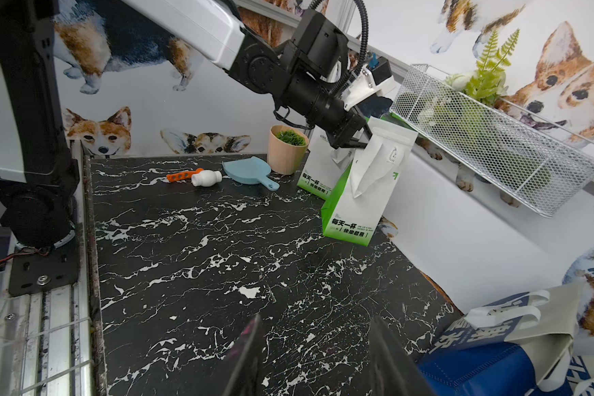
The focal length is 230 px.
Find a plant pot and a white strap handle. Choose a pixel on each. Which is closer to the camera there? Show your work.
Plant pot: at (285, 154), depth ≈ 73.9 cm
White strap handle: at (480, 319), depth ≈ 41.5 cm
Compare the depths: 41.5 < 73.9
Closer to the camera: white strap handle
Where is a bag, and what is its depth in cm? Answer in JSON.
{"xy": [355, 204], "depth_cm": 55.9}
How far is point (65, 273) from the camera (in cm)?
36.7
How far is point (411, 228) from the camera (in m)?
0.719
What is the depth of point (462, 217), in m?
0.609
